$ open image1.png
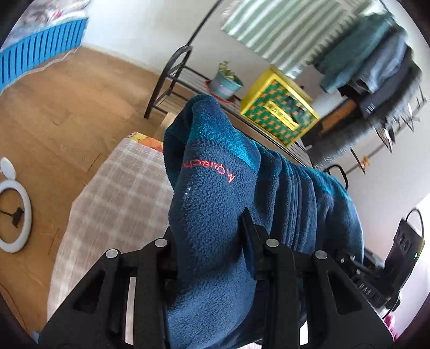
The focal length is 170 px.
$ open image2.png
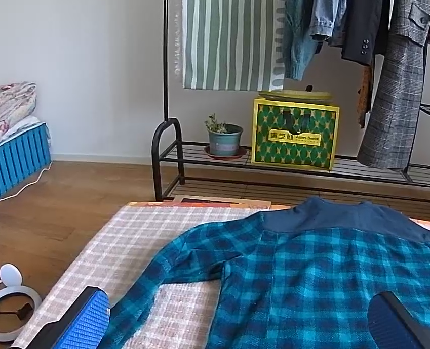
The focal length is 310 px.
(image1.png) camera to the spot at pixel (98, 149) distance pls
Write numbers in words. fifty-two centimetres
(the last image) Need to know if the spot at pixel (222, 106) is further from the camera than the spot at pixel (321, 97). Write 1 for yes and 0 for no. 1
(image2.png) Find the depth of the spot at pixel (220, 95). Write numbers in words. one hundred fifty-nine centimetres
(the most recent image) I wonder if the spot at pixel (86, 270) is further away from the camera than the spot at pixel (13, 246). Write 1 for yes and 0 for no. 0
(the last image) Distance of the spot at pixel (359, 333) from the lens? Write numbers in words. forty-one centimetres
